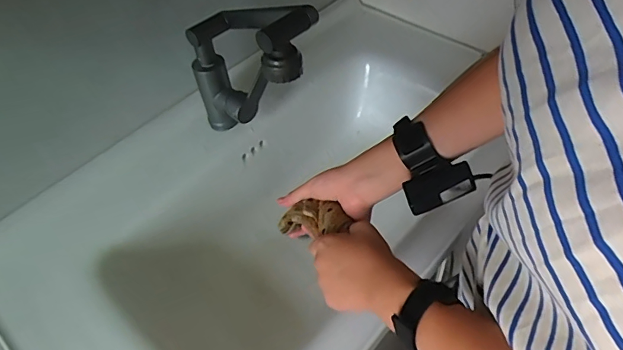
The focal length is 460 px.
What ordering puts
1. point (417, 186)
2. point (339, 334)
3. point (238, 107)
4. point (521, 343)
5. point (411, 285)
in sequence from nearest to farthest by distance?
point (521, 343), point (411, 285), point (417, 186), point (339, 334), point (238, 107)

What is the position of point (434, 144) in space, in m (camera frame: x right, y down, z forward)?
(0.127, -0.031, 0.464)

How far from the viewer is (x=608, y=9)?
0.635 feet

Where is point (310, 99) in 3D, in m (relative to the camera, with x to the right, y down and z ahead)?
(-0.001, -0.134, 0.801)

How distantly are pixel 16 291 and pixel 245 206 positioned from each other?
0.323 m

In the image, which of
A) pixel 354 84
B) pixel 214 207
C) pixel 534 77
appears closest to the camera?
pixel 534 77

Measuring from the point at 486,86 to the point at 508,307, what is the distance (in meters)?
0.235

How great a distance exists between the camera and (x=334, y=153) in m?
0.859

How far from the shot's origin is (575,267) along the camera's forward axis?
0.193m

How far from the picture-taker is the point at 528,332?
0.270m

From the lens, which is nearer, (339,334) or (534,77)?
(534,77)

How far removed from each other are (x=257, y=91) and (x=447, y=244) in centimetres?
34.3

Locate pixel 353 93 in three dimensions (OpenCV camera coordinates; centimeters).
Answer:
(7.8, -15.1, 84.2)

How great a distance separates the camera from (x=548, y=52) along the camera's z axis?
229mm

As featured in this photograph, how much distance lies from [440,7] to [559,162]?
74.2 centimetres

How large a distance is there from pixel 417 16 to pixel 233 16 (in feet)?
1.277

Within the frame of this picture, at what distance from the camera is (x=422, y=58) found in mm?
869

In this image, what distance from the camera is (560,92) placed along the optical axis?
21.3cm

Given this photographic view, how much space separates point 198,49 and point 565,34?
0.519 metres

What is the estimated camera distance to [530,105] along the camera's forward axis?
23.6cm

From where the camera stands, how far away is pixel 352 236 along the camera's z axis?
1.558ft

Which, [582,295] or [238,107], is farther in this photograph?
[238,107]

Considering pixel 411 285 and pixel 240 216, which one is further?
pixel 240 216
